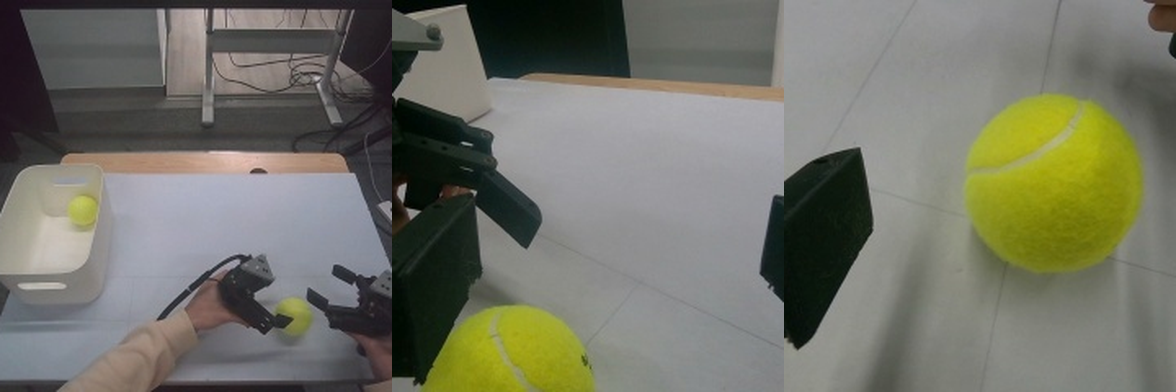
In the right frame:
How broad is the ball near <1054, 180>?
6 cm
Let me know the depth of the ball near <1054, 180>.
11 cm
